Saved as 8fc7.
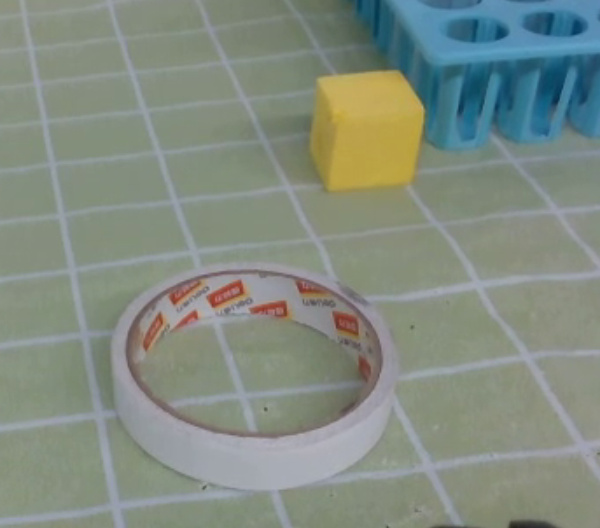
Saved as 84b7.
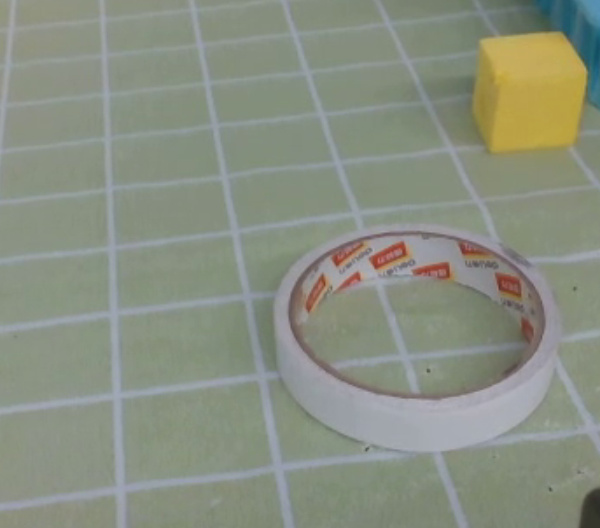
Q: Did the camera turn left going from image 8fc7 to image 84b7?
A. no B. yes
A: B. yes
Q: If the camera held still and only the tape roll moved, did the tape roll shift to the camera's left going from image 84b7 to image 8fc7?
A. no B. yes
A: B. yes
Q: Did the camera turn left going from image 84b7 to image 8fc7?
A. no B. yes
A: A. no
